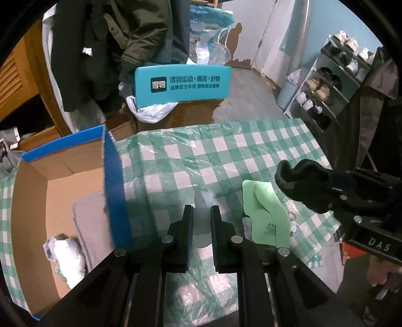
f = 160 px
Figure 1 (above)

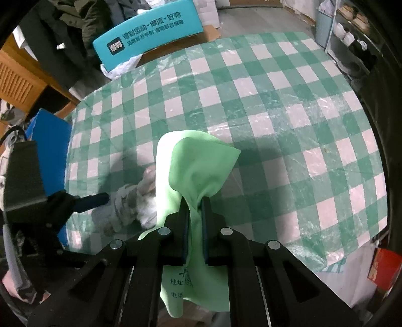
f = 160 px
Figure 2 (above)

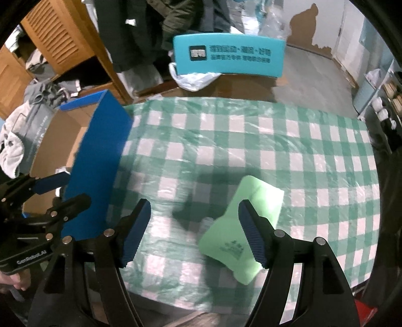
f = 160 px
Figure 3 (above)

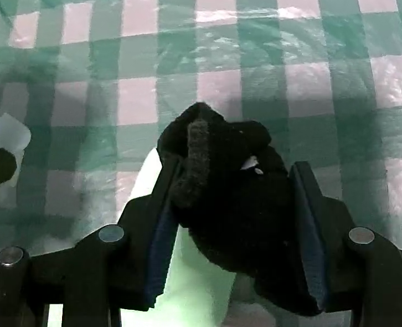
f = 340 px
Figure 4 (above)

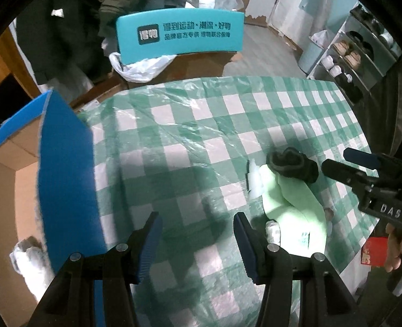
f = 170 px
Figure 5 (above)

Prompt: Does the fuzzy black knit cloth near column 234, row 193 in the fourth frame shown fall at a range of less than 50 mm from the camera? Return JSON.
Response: {"value": false}

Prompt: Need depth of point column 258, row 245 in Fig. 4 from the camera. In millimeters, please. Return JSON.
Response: {"value_mm": 108}

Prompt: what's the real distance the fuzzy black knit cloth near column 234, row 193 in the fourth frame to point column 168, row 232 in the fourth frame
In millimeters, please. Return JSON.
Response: {"value_mm": 27}

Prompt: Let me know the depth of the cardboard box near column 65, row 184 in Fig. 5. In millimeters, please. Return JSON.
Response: {"value_mm": 113}

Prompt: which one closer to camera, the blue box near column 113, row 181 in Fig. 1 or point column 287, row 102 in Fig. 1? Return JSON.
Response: {"value": "blue box near column 113, row 181 in Fig. 1"}

